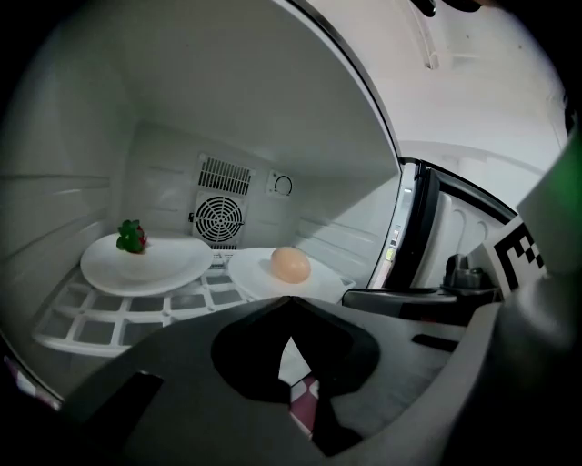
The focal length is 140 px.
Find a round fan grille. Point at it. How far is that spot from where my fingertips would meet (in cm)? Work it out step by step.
Where the fingertips would meet: at (301, 293), depth ≈ 11.0 cm
Round fan grille: at (219, 216), depth ≈ 21.2 cm
Ahead = object depth - fingertip depth = 21.2 - 11.0 = 10.2 cm
Right of the fingertips ≈ -12.9 cm
Down from the fingertips ≈ -7.7 cm
Straight-line distance = √(ahead² + right² + down²) = √(10.2² + (-12.9)² + (-7.7)²) = 18.2 cm
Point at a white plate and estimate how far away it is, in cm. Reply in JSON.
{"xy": [175, 259], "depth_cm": 12.6}
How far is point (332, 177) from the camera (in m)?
0.256
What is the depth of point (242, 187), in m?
0.232
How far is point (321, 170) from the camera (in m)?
0.240
